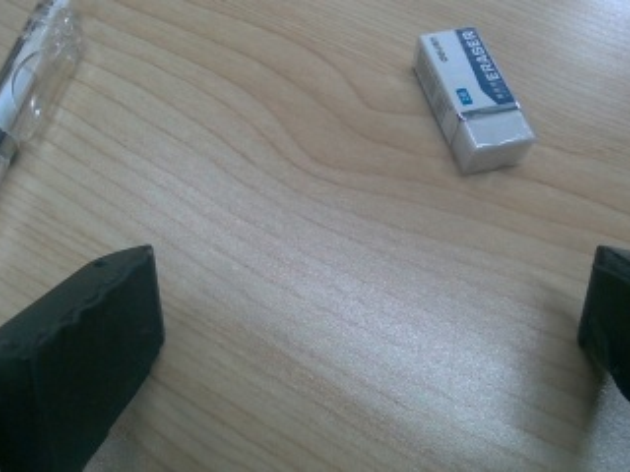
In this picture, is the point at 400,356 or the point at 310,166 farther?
the point at 310,166

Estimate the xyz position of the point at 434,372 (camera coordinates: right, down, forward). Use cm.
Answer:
(2.6, 3.0, 9.2)

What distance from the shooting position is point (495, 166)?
11.3 cm

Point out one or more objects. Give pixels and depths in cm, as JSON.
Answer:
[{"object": "small white eraser", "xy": [475, 99], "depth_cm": 11.2}]

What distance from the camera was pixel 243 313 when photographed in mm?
100

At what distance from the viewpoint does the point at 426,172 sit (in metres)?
0.115

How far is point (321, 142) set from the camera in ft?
0.397

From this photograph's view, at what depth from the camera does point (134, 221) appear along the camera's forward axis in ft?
0.368

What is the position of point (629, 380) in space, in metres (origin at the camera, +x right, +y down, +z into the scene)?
(0.054, 0.025, 0.072)

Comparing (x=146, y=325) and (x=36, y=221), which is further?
(x=36, y=221)

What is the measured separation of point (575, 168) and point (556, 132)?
0.041 feet

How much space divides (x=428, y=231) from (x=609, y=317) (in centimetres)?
4.4

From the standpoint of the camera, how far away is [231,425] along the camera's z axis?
9.0cm

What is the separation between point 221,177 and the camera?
0.117 metres

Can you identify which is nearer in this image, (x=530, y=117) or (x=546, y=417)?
(x=546, y=417)

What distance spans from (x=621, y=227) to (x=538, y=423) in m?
0.056

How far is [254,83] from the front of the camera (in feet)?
0.433

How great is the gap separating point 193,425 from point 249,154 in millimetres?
70
